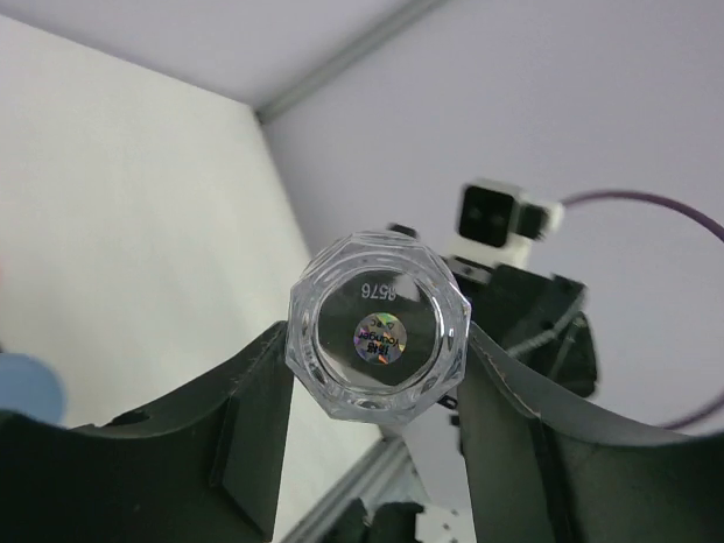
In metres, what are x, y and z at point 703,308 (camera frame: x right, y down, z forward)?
(0.521, 0.056, 0.676)

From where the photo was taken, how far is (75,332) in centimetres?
45.9

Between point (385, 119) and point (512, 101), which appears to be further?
point (385, 119)

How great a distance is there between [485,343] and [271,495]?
0.067m

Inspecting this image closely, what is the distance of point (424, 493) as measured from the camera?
91.1 cm

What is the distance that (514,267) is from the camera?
0.976 ft

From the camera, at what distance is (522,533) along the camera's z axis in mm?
77

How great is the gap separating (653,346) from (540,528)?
778mm

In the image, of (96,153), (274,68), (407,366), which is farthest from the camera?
(274,68)

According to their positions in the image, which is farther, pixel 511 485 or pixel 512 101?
pixel 512 101

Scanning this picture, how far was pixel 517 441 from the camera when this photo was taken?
0.258 feet

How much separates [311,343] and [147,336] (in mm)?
461

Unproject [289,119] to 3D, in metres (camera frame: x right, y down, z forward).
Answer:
(-0.152, -0.322, 0.966)

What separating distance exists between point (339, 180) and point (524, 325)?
2.367 ft

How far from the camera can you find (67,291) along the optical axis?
46.8cm

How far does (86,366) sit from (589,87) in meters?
0.795

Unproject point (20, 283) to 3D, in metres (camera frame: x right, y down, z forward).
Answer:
(-0.324, 0.012, 0.434)

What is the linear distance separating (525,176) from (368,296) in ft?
2.357

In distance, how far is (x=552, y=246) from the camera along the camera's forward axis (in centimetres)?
76.4

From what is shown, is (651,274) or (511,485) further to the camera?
(651,274)

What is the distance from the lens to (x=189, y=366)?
55.8 cm

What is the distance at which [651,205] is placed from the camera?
0.697 m

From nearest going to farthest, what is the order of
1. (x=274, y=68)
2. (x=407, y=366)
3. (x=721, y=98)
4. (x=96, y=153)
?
(x=407, y=366), (x=96, y=153), (x=721, y=98), (x=274, y=68)
